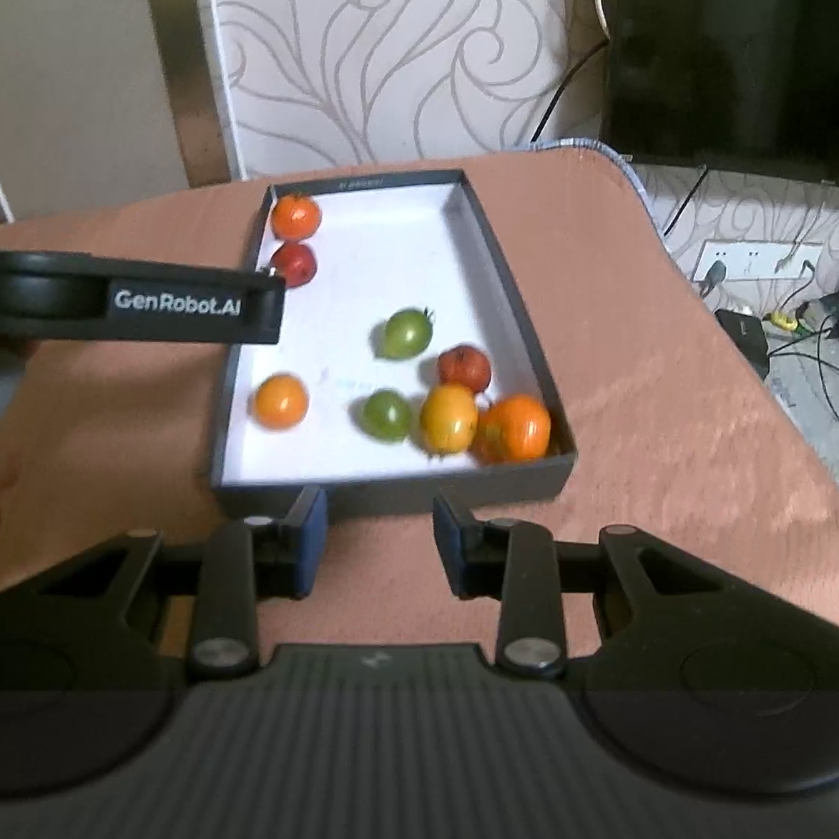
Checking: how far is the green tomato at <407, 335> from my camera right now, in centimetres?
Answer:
31.9 cm
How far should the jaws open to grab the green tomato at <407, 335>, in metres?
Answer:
0.029 m
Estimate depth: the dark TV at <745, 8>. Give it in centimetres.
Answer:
41.4 cm
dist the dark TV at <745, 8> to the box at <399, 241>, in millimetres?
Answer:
550 mm
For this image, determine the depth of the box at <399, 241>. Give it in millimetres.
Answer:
427 mm
